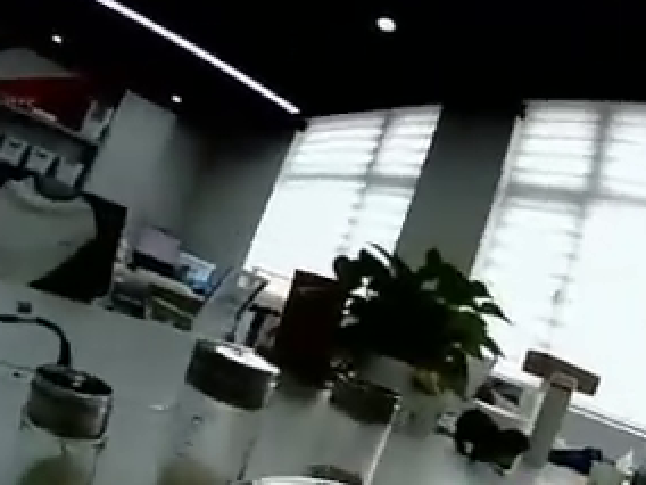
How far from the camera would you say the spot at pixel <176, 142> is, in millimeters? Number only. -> 5326
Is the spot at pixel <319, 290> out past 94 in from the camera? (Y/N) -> N
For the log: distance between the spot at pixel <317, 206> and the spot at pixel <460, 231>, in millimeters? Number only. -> 1487
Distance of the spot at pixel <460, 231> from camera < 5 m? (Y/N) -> Y
